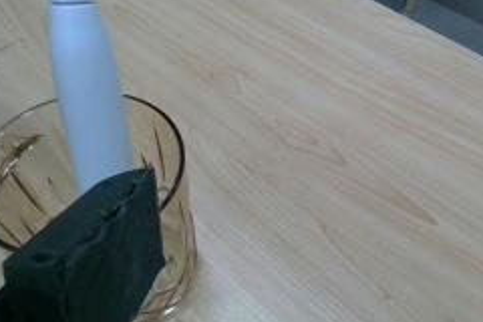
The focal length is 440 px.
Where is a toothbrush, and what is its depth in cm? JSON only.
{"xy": [83, 71], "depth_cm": 16.0}
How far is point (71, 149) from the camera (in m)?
0.176
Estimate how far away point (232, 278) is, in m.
0.249
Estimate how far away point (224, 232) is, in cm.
26.6
